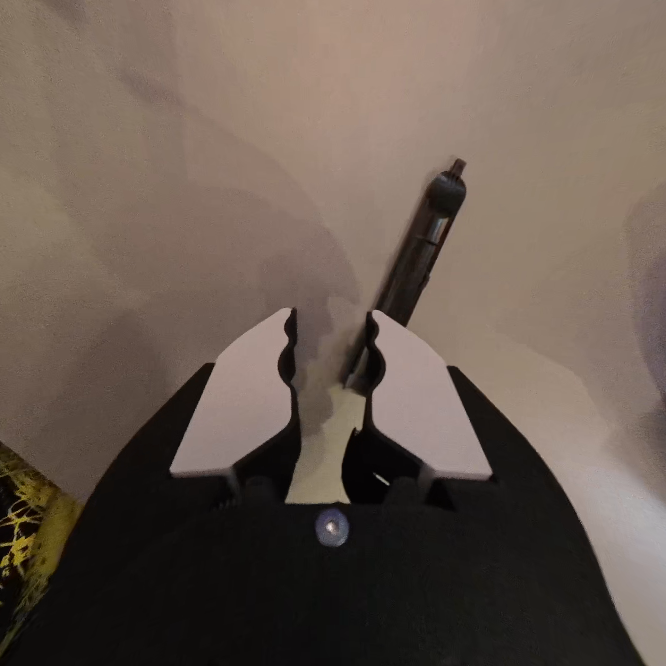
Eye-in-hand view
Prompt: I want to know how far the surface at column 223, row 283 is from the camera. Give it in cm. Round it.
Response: That's 14cm.

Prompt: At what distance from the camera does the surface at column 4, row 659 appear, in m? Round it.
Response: It's 0.13m away.

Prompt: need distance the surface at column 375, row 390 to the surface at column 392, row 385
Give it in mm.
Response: About 6mm.

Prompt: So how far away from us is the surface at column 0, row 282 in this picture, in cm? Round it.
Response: That's 13cm.

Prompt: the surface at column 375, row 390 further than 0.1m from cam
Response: No

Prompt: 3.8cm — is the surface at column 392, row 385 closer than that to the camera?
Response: No

